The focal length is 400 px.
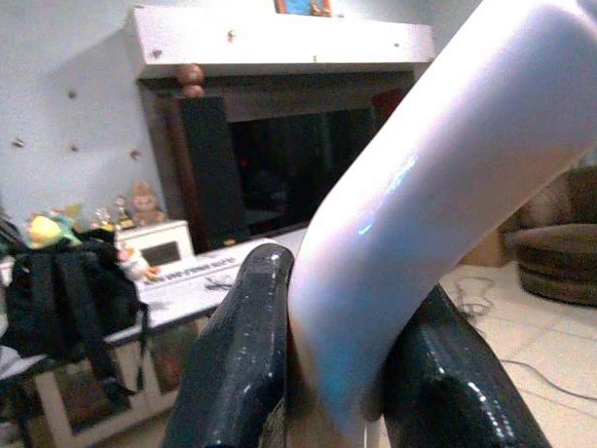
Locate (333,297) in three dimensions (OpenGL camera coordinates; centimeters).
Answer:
(0.6, -1.2, -6.4)

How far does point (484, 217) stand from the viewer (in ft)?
0.199

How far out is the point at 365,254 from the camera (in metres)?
0.061

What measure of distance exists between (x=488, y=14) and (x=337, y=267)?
0.046m

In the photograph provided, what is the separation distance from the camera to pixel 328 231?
0.214ft

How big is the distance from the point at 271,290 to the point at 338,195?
0.020 m

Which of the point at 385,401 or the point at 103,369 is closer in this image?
the point at 385,401

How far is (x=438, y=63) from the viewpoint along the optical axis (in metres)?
0.065

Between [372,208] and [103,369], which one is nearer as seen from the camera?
[372,208]

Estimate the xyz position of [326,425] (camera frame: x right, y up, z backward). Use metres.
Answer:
(0.005, -0.036, -0.070)

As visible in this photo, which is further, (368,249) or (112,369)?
(112,369)

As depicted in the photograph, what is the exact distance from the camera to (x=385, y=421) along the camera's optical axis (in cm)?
7.3

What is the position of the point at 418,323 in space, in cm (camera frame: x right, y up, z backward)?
(2.0, -1.7, -6.6)

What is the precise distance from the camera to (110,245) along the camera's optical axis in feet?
3.065

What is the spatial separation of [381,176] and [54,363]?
1.024m

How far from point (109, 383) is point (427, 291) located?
952 mm

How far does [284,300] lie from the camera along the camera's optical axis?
7.0 centimetres

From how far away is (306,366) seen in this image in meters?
0.068

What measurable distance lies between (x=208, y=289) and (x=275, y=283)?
1.128 meters

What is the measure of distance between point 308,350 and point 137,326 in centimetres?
98.6

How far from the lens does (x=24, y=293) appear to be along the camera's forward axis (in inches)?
34.36
